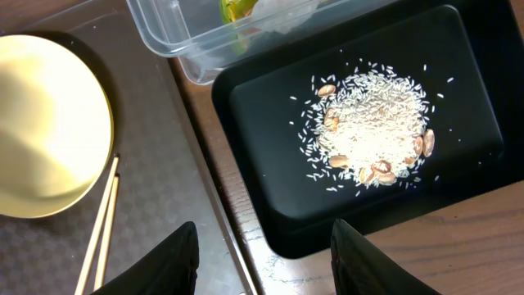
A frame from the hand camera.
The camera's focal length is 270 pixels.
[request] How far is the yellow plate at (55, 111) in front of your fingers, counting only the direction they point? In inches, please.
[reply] Approx. 7.9 in.
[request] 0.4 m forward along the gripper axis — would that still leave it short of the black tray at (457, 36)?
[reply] No.
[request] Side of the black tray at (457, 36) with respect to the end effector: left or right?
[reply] Right.
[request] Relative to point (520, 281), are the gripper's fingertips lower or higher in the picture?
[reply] Higher.
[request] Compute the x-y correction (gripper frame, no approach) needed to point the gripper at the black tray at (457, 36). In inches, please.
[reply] 7.8 in to the right; 2.4 in up.
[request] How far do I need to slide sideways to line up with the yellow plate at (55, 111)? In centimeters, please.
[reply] 22.2 cm to the left.
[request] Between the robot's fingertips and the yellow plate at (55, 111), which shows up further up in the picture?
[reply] The yellow plate at (55, 111).
